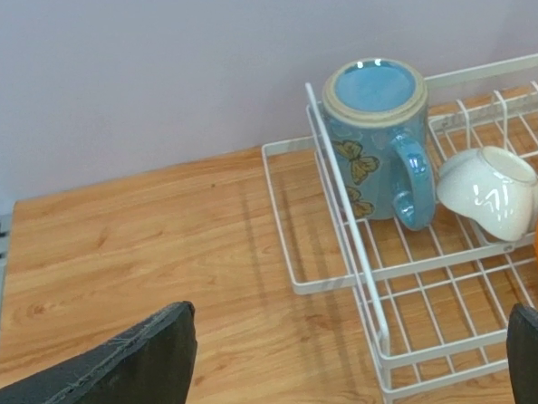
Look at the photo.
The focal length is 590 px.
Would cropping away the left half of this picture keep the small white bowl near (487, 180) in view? Yes
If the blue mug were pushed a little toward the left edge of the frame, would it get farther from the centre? No
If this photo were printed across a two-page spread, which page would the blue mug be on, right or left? Right
